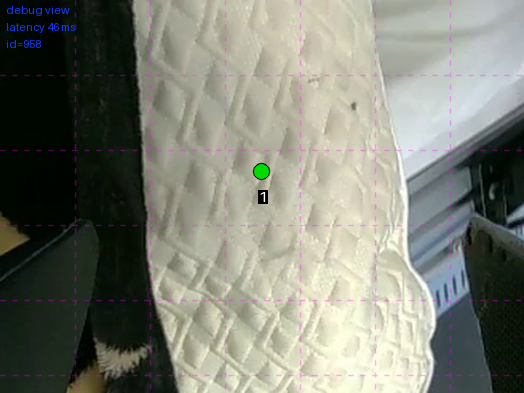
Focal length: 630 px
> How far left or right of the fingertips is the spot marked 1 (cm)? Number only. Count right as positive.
-0.4
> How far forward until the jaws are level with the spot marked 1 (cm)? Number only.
3.8
